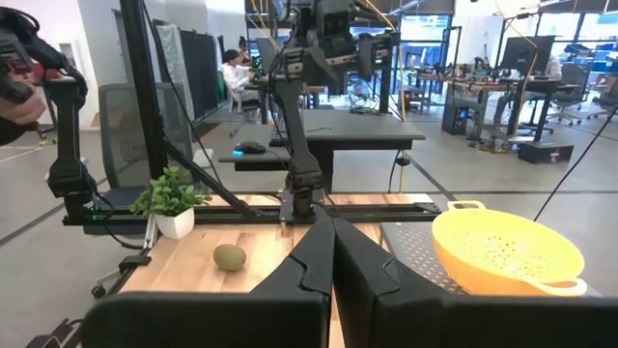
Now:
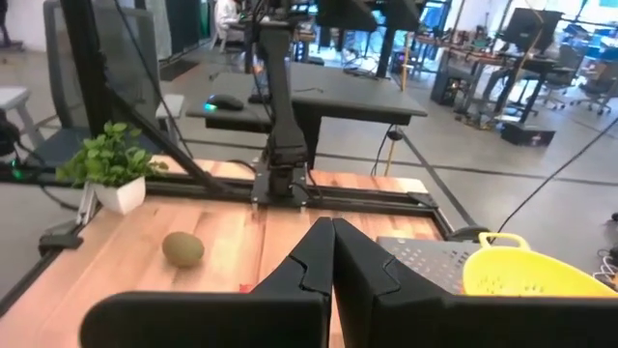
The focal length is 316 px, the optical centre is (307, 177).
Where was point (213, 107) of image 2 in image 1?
[240, 153]
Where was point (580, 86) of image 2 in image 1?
[594, 100]
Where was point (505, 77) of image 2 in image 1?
[511, 101]
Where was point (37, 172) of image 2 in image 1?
[109, 214]
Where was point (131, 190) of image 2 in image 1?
[184, 219]
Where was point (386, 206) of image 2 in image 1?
[395, 215]
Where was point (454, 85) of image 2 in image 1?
[462, 114]
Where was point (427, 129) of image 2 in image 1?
[441, 157]
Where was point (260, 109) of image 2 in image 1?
[280, 150]
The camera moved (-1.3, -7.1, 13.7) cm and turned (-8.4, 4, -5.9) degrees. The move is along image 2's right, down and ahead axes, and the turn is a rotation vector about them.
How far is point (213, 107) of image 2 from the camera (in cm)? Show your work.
In image 1: (240, 153)
Lens distortion: small
With the camera's turn undone = (240, 153) rotated by (8.4, -4, 5.9) degrees = (220, 96)
Parallax in y = 96 − 107 = -11 px
Pixels from centre = 96 − 177 = -81 px
Depth = (focal length × move down − pixels from centre × move ahead) / parallax = (316 × (-7.1) − (-81) × 13.7) / (-11) = (-2243.6 − (-1109.7)) / (-11) = -1133.9 / (-11) = 103.1 cm
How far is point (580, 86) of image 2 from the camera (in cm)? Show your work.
In image 1: (594, 100)
Lens distortion: small
With the camera's turn undone = (594, 100) rotated by (8.4, -4, 5.9) degrees = (575, 84)
Parallax in x = 575 − 580 = -5 px, too small to triangulate
Depth ≈ 513.3 cm
